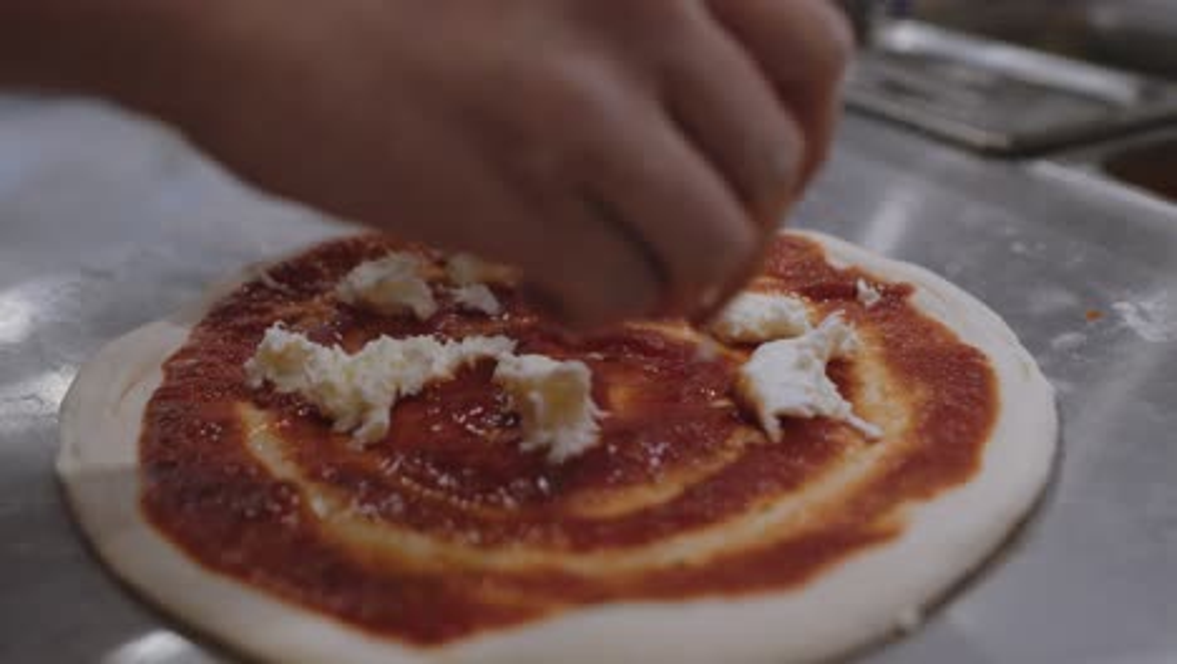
So how long's the mozzarella cheese chunk near (363, 373)? I need it in meters. 0.070
Depth estimate for the mozzarella cheese chunk near (363, 373), please. I need it in meters. 0.421
